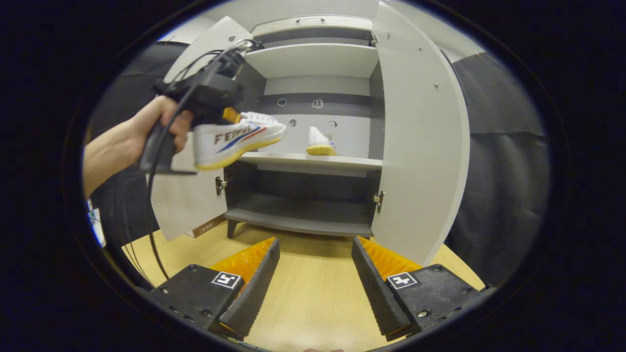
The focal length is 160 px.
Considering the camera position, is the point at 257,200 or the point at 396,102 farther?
the point at 257,200

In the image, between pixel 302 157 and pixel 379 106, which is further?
pixel 379 106

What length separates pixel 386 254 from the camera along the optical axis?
10.4 cm

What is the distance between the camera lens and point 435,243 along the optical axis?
0.444 ft

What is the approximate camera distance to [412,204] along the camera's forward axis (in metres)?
0.214

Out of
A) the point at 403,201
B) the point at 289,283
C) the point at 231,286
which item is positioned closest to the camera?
the point at 231,286

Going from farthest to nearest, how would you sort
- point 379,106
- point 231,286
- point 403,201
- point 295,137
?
point 295,137 > point 379,106 > point 403,201 > point 231,286

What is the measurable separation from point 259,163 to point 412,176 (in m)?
0.530

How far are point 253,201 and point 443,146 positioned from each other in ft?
1.895

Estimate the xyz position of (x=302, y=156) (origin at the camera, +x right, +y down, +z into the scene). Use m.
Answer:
(-0.029, -0.067, 0.389)

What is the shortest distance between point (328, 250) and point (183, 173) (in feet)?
1.582

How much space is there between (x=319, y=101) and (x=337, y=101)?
8.1 centimetres

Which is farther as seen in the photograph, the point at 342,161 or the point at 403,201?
the point at 342,161

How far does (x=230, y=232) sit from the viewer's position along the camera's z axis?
454 millimetres

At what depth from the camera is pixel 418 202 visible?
0.644 feet

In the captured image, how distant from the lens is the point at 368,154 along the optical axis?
0.644m

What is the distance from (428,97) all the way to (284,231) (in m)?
0.612

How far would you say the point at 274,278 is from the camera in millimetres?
315

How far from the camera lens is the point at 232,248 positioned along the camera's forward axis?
40.7 cm

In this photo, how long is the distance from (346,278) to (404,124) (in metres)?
0.423

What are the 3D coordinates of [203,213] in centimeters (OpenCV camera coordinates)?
(-30.0, 10.5, 34.1)

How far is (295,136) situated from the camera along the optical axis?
0.670 meters

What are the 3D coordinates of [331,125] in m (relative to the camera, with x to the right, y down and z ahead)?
(0.075, -0.269, 0.640)
